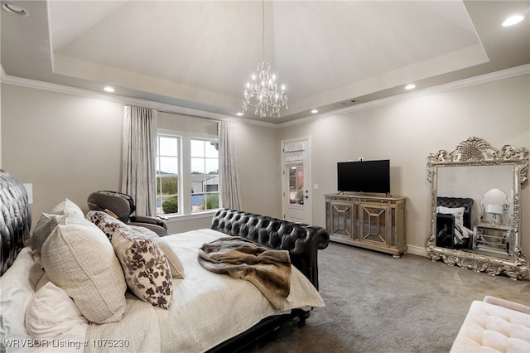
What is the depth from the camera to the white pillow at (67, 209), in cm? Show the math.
Edge pixels: (50, 211), (84, 215)
Physical size across the line of sight ≈ 24.8 cm
Size in pixels = √((84 - 50)² + (215 - 211)²) = 34 px
Focal length ≈ 240 px
Depth = focal length × physical size / size in pixels = 240 × 24.8 / 34 = 175.1 cm
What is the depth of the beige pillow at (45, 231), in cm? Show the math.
Edge pixels: (63, 214), (37, 252)
Physical size across the line of sight ≈ 27.9 cm
Size in pixels = √((63 - 37)² + (252 - 214)²) = 46 px
Depth = focal length × physical size / size in pixels = 240 × 27.9 / 46 = 145.6 cm
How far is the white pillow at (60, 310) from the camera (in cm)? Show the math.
Edge pixels: (24, 322), (88, 322)
Physical size across the line of sight ≈ 29.7 cm
Size in pixels = 88 - 24 = 64 px
Depth = focal length × physical size / size in pixels = 240 × 29.7 / 64 = 111.4 cm
